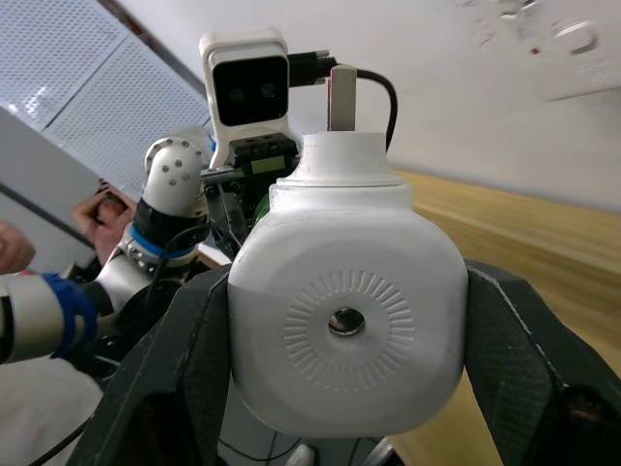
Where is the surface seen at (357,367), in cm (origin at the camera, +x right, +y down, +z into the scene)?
(1.1, 3.2, 8.9)

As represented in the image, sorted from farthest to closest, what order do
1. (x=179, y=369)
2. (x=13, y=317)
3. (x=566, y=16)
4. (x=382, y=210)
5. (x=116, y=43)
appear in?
1. (x=116, y=43)
2. (x=13, y=317)
3. (x=566, y=16)
4. (x=382, y=210)
5. (x=179, y=369)

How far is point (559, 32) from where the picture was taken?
0.194 metres

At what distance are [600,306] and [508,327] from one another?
302mm

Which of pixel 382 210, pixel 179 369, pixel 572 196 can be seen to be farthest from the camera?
pixel 572 196

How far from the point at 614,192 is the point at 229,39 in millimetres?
343

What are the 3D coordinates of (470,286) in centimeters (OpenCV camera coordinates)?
(3.8, 1.3, 9.0)

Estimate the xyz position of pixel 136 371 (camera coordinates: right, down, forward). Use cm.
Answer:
(-2.9, 2.3, 6.2)

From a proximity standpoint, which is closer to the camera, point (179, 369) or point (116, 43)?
point (179, 369)

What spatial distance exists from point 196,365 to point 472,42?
0.326 meters

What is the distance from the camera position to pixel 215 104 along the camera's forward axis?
217 mm

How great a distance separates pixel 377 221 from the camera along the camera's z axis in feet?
0.279

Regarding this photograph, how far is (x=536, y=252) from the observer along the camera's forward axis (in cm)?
36.4

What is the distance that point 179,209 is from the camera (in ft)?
1.048

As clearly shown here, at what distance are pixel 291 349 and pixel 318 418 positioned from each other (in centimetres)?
1.9

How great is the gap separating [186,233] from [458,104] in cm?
29.7

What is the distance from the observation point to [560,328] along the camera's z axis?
6.5 cm

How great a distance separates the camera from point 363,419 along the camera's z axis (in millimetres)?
90

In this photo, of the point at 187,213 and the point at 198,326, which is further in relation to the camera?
the point at 187,213

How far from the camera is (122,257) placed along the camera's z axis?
0.347m

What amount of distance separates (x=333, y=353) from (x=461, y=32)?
0.304m

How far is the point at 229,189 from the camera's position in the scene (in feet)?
0.716

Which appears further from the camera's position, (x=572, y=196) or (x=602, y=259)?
(x=572, y=196)
